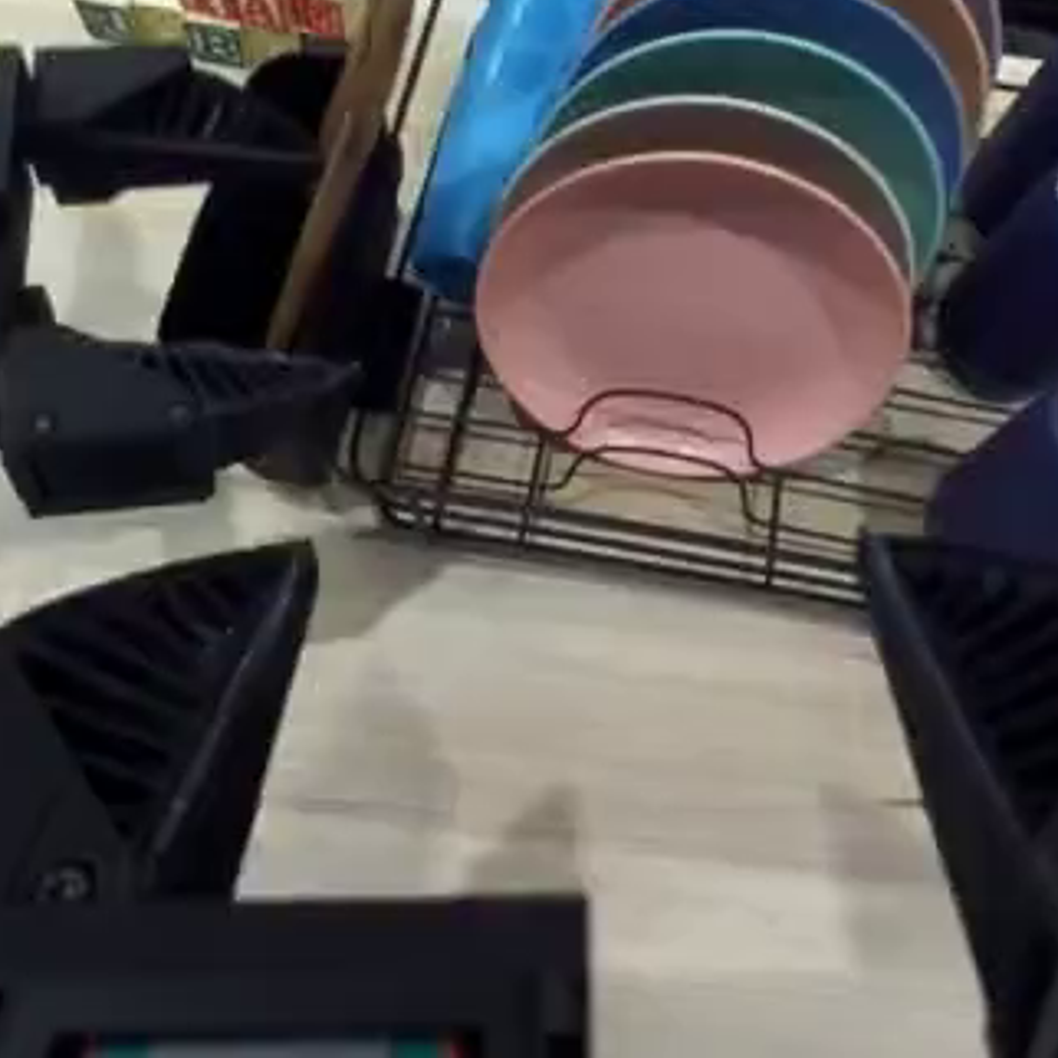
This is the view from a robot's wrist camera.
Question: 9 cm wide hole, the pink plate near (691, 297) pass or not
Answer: Nope.

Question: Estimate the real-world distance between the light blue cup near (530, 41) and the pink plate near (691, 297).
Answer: Looks like 15 cm.

